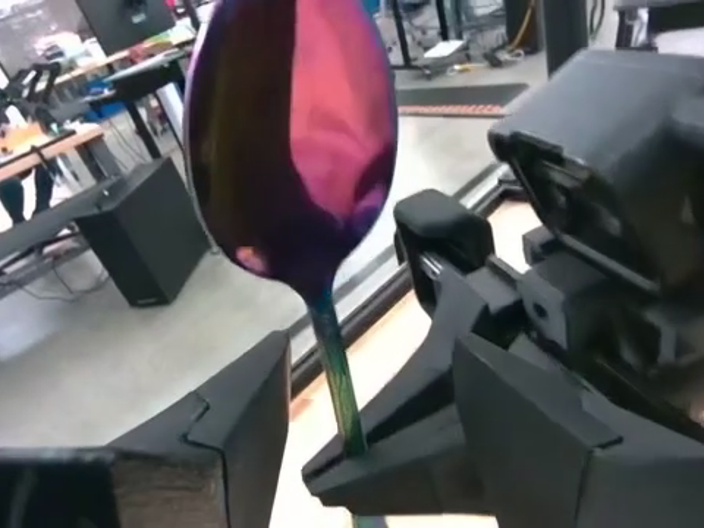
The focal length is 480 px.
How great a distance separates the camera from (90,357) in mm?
2168

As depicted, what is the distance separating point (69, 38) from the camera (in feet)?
11.564

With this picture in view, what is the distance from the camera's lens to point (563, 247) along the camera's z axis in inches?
5.91

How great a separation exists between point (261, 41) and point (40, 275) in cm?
306.5

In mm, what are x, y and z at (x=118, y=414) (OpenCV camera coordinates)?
(-911, 585, 1790)

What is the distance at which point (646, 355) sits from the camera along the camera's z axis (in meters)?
0.126

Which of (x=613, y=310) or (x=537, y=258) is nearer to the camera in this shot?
(x=613, y=310)

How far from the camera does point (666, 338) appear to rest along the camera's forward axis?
0.118 metres

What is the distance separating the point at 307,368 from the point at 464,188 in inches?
87.45

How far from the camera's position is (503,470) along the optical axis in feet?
0.270

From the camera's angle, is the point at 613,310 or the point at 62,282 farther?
the point at 62,282

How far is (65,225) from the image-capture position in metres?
2.328

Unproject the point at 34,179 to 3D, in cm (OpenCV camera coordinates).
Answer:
(-175.1, -46.5, 252.0)

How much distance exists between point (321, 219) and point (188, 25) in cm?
360.9

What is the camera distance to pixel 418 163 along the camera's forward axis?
2962mm

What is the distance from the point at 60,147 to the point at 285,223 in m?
2.732

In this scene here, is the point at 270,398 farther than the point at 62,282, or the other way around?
the point at 62,282

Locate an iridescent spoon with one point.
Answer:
(294,140)
